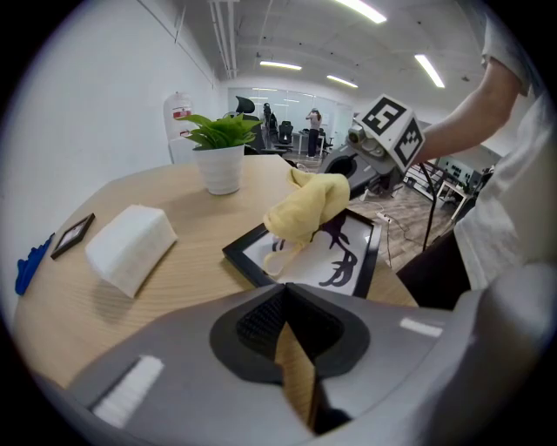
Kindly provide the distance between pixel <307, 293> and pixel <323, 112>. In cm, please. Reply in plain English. It comes to 529.2 centimetres.
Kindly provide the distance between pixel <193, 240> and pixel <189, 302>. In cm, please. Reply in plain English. It comes to 8.7 centimetres.
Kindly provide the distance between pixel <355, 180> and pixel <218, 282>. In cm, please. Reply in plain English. It comes to 22.0 centimetres.
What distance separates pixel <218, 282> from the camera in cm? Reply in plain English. 12.2 centimetres from the camera.
